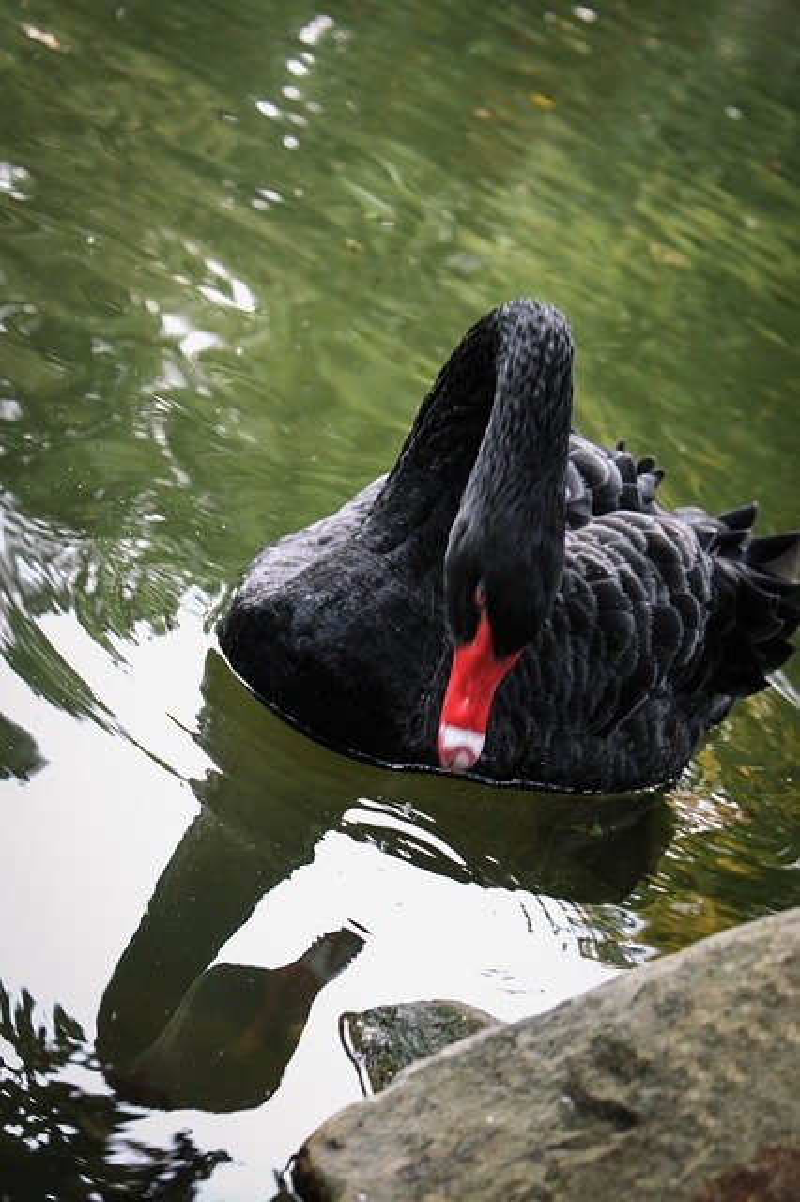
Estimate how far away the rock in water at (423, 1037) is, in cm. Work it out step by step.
Edges: (364, 1088), (492, 1015)
Real size ≈ 22.9 cm
Size in the image = √((492 - 364)² + (1088 - 1015)²) = 147 px
Focal length ≈ 1810 px
Depth = focal length · real size / size in the image = 1810 · 22.9 / 147 = 282.0 cm
